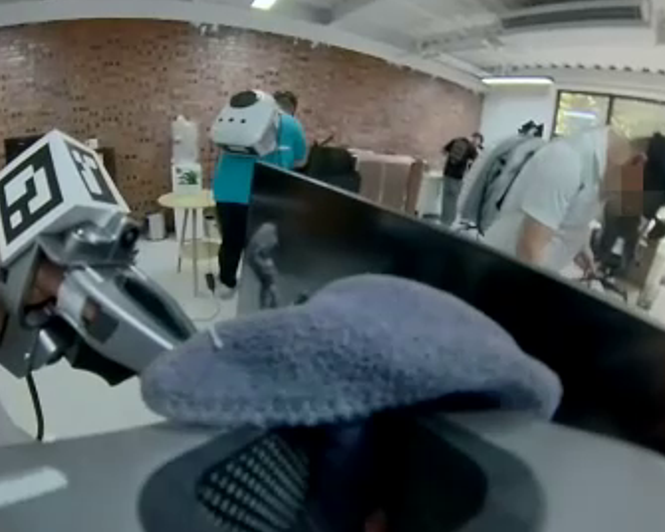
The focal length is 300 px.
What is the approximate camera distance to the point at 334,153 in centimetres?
189.2

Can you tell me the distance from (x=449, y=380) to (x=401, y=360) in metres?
0.013

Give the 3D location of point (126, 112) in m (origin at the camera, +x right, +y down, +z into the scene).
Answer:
(-2.298, -1.650, 2.675)

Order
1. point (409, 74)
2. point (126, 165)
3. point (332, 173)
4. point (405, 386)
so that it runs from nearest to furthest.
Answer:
point (405, 386) < point (332, 173) < point (126, 165) < point (409, 74)

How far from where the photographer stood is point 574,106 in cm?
363.8

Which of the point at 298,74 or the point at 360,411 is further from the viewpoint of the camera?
the point at 298,74

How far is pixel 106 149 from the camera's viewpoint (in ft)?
8.971

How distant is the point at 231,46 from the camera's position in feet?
9.399

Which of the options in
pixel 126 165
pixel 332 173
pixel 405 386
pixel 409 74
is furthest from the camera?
pixel 409 74

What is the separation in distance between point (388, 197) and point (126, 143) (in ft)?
9.891

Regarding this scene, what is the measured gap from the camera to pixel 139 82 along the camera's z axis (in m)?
2.613

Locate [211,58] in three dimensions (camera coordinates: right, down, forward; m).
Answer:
(-1.415, -2.346, 2.831)

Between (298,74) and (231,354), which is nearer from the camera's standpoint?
(231,354)

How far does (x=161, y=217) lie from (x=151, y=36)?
2.057 meters

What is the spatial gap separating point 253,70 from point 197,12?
37.13 inches

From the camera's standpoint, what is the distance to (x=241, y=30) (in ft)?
9.269

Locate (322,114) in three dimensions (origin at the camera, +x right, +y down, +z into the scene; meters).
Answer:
(-0.146, -2.031, 3.689)

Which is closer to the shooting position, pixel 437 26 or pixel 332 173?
pixel 332 173

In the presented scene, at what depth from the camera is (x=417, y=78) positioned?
13.182ft

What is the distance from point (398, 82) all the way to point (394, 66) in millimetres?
246

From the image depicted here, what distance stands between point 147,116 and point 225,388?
3798 mm

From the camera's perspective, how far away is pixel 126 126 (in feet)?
8.980

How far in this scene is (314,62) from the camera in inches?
131.89
